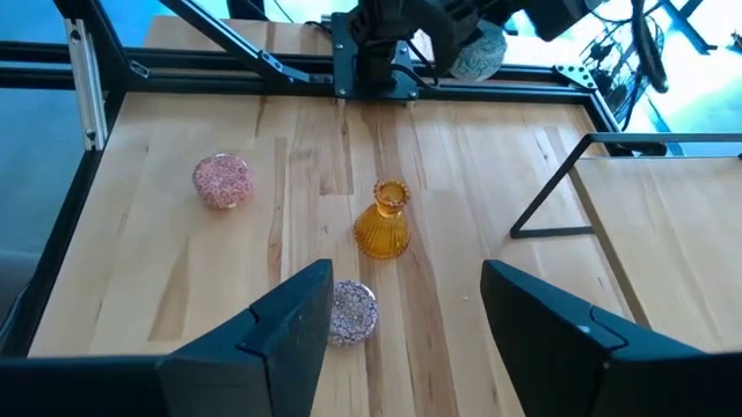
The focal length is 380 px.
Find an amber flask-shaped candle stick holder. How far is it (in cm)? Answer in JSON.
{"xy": [379, 227], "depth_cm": 42.6}
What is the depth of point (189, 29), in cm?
61.2
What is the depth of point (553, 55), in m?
0.682
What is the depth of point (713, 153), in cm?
39.2
